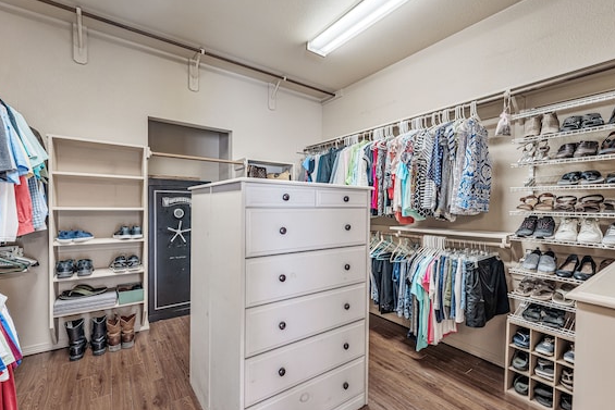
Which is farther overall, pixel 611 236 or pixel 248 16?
pixel 248 16

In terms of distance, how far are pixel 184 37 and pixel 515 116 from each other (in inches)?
118

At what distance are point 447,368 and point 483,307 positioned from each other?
2.08ft

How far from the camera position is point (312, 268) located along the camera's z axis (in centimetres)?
157

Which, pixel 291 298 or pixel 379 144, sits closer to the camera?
pixel 291 298

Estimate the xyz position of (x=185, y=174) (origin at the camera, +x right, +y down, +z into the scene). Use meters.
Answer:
(-1.63, -0.40, 3.79)

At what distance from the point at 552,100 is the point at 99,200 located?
392cm

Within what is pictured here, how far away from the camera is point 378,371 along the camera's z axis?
2.20m

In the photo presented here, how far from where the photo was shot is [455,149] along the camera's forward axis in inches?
88.9

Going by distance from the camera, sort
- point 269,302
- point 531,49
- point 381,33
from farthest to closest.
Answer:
point 381,33
point 531,49
point 269,302

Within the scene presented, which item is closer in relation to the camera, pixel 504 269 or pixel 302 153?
pixel 504 269

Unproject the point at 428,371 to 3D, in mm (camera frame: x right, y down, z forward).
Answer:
(951, 1312, 2210)

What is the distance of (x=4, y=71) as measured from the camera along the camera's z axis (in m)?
2.33

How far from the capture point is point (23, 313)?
2.38m

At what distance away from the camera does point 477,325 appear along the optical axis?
201 centimetres

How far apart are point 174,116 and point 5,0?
56.4 inches

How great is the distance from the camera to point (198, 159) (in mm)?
3092

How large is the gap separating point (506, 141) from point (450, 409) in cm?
204

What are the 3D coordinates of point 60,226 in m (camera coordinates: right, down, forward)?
(-2.24, 0.20, 2.55)

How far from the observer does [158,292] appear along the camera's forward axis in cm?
303

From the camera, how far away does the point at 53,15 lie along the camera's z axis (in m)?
2.47

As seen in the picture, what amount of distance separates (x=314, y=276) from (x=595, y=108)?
7.15 feet

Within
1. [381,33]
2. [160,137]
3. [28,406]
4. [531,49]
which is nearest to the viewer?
[28,406]
